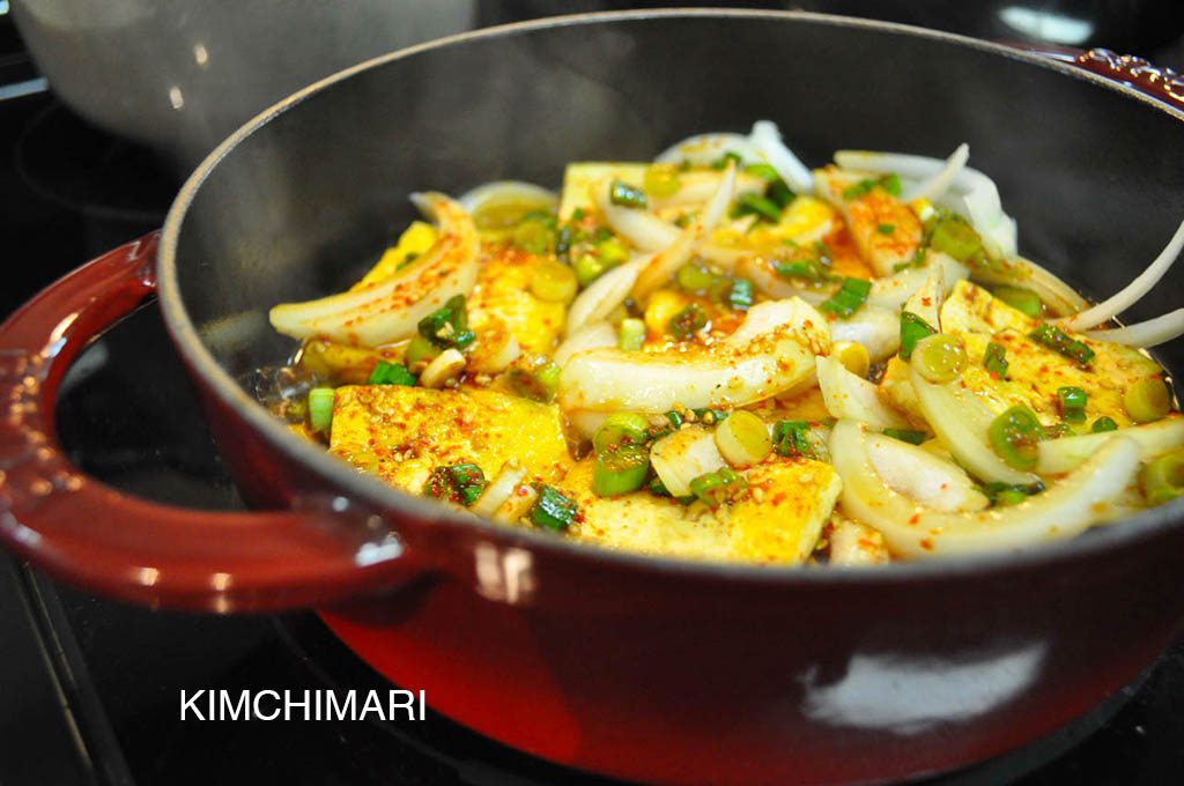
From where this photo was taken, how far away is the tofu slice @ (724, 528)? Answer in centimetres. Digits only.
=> 32.3
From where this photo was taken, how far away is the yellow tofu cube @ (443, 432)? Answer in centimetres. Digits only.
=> 36.0
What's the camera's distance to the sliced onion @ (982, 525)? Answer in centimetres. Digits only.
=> 29.9
